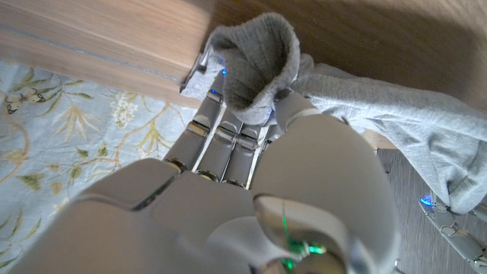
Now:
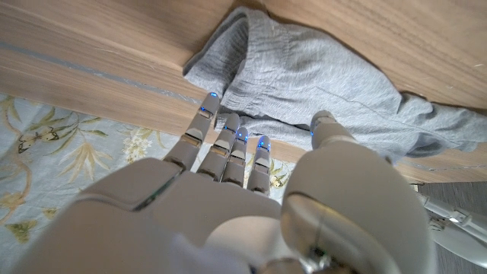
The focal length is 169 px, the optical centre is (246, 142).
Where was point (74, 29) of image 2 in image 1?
[56, 20]
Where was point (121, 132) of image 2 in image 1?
[106, 95]
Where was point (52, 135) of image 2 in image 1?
[37, 97]
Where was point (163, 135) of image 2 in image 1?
[148, 100]
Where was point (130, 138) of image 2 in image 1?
[116, 101]
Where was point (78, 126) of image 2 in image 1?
[62, 89]
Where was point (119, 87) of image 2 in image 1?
[102, 61]
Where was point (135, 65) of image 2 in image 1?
[116, 49]
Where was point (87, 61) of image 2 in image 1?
[69, 41]
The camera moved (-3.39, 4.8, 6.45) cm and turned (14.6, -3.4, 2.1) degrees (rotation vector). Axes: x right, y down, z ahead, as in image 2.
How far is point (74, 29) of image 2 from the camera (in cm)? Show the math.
In image 1: (56, 20)
Lens distortion: small, but non-square pixels can throw off triangulation
Estimated depth ~ 20.3 cm
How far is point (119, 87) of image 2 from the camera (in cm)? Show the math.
In image 1: (102, 61)
Lens distortion: small, but non-square pixels can throw off triangulation
Estimated depth ~ 31.3 cm
